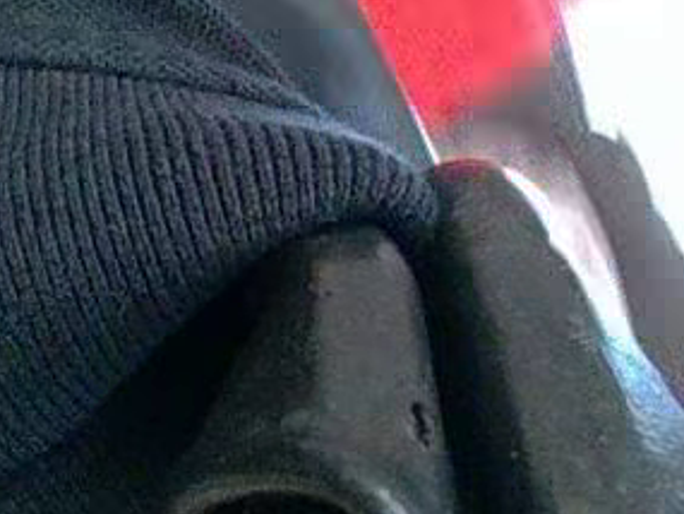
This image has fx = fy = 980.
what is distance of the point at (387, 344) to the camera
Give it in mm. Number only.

67

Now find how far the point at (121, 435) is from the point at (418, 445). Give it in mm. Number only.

31

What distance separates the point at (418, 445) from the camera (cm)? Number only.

6.3

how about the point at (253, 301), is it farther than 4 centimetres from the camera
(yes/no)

Yes.

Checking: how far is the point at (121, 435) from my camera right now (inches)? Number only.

3.3

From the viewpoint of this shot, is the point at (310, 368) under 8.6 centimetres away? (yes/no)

Yes.

